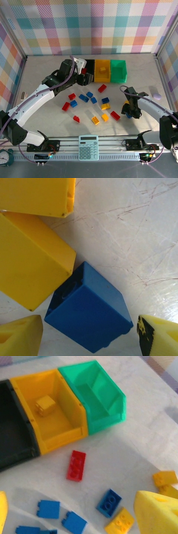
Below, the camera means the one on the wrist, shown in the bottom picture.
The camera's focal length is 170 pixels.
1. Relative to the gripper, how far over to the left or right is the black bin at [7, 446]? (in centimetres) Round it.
Probably 14 centimetres to the left.
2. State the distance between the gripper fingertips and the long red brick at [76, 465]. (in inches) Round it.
11 inches in a straight line.
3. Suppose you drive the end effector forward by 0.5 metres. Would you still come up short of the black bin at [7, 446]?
no
